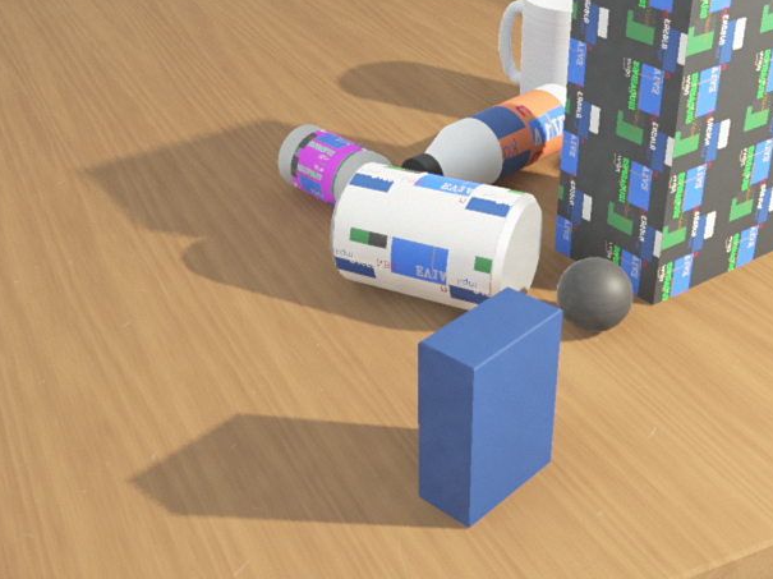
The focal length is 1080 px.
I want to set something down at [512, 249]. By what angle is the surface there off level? 89 deg
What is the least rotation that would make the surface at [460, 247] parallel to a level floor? 62 deg
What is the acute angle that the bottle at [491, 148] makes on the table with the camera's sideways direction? 44 deg
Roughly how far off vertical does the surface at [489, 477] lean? 0 deg
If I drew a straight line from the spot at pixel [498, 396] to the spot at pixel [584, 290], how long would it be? 15 cm
